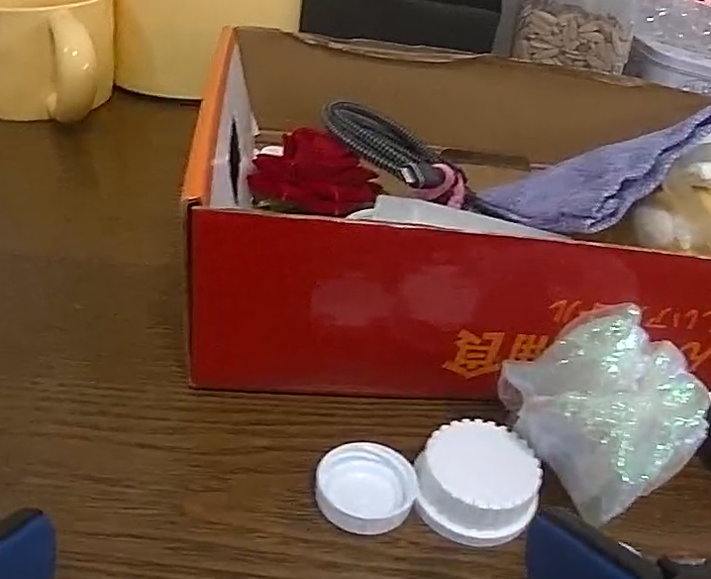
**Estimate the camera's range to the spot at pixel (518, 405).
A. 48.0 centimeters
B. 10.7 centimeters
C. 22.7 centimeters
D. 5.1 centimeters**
C

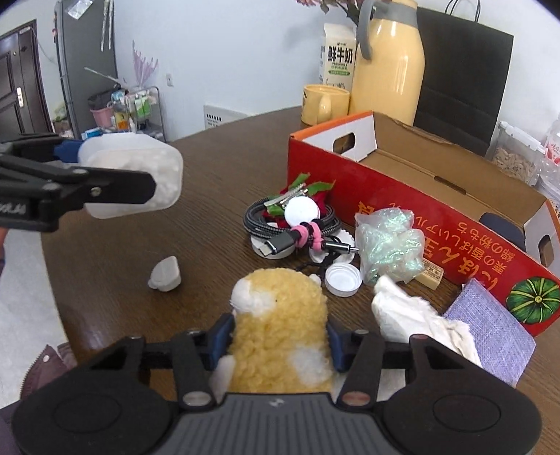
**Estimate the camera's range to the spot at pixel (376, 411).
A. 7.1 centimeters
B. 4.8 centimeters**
B

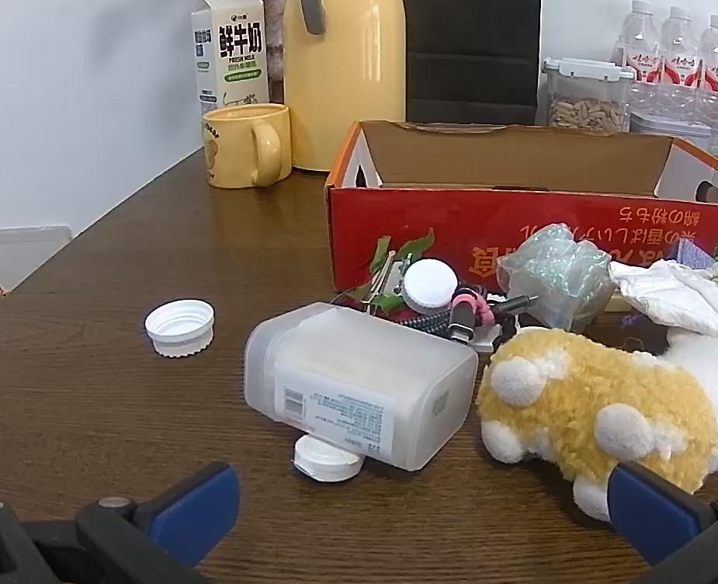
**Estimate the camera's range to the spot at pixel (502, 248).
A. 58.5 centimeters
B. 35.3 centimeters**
B

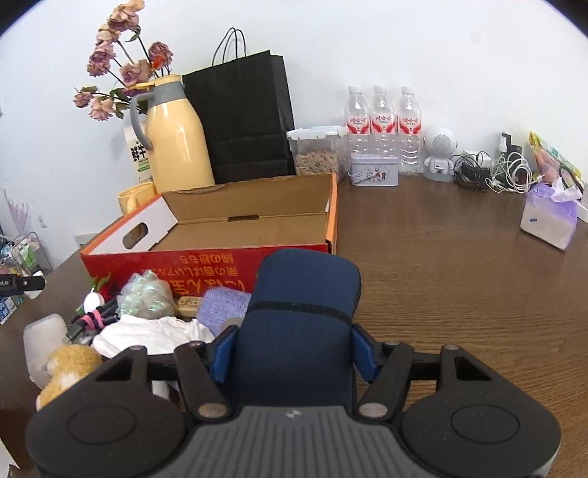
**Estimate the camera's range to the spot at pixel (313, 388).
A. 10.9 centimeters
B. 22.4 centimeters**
A

